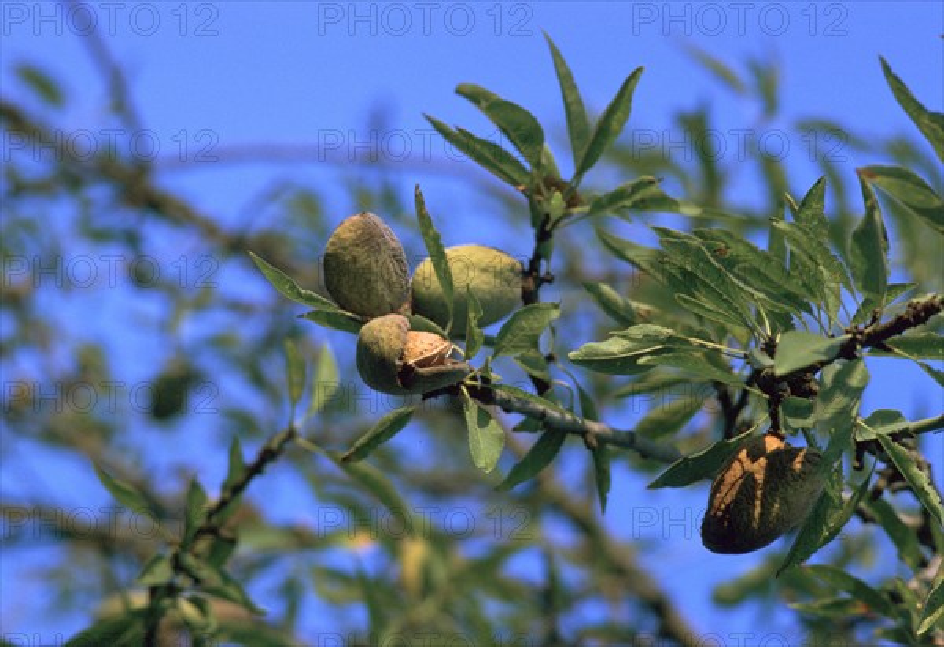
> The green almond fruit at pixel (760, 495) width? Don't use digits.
One inch.
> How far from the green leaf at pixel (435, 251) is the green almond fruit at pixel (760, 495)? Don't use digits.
Five inches.
